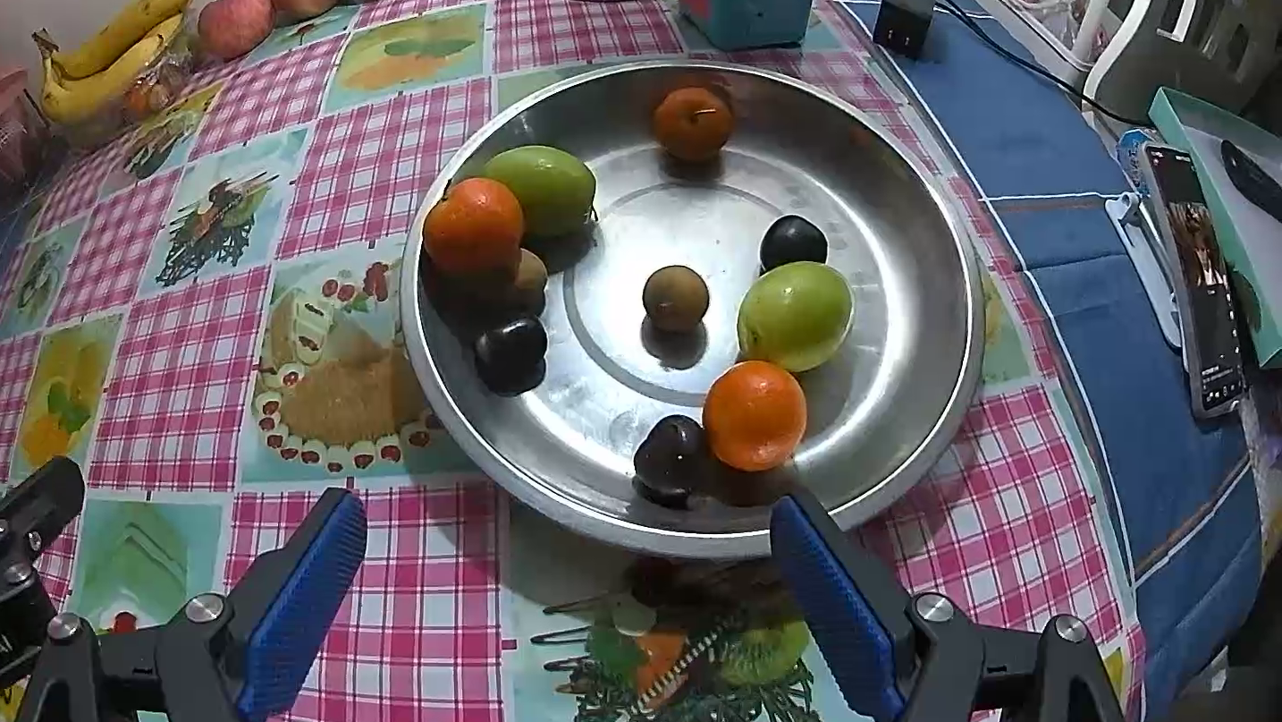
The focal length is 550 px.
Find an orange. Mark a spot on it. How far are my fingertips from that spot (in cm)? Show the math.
Where the fingertips would meet: pixel (569, 496), depth ≈ 12.9 cm
Orange: pixel (753, 418), depth ≈ 16.5 cm
Ahead = object depth - fingertip depth = 16.5 - 12.9 = 3.6 cm
Right of the fingertips ≈ 5.8 cm
Down from the fingertips ≈ -1.4 cm
Total distance = √(ahead² + right² + down²) = √(3.6² + 5.8² + (-1.4)²) = 7.0 cm
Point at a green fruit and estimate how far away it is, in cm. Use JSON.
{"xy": [792, 321], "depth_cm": 17.6}
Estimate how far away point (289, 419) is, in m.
0.221
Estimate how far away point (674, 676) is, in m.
0.147
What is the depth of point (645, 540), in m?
0.150
